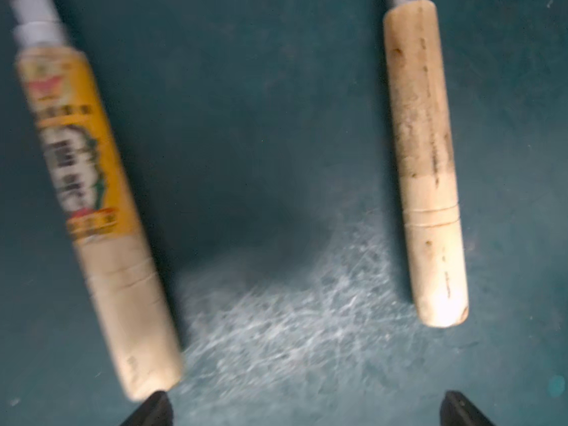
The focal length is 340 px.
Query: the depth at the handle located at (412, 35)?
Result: 0.132 metres
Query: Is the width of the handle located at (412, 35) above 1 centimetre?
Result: Yes
